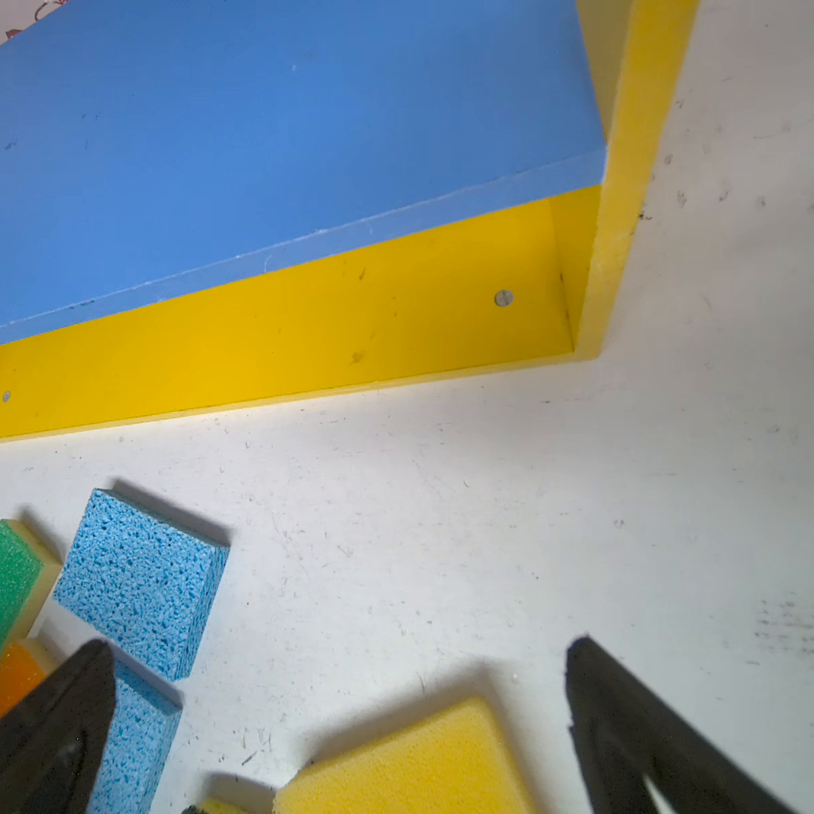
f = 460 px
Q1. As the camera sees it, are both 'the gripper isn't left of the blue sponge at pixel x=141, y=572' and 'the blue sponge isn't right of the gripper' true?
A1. Yes

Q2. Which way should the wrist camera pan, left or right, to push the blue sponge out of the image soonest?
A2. Right

